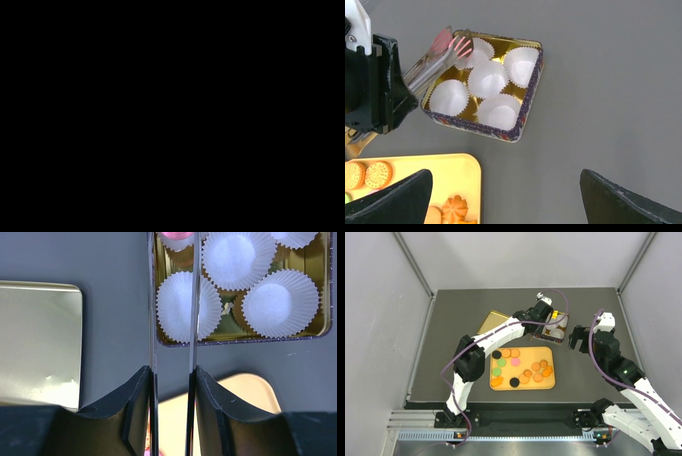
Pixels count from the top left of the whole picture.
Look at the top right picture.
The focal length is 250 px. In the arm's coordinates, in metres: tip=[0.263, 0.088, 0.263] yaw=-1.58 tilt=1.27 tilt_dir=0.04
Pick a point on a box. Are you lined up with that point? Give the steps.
Box: pixel (480, 127)
Spot straight below the gripper: (533, 215)
Gap right in the picture ≈ -0.076 m
Gap up in the picture ≈ 0.131 m
Picture right, in the arm's axes = (cos(yaw), sin(yaw)) = (cos(-1.58), sin(-1.58)) = (-0.009, -1.000)
Picture up, in the arm's axes = (-sin(yaw), cos(yaw)) = (1.000, -0.009)
Move = gap right * picture right + gap up * picture up = -0.076 * (-0.009, -1.000) + 0.131 * (1.000, -0.009) = (0.132, 0.075) m
Goal = tip + move = (0.263, 0.088) + (0.132, 0.075) = (0.395, 0.163) m
Distance to move = sqrt(0.132^2 + 0.075^2) = 0.152 m
Lined up (within 0.02 m)? 0.152 >= 0.02, so no
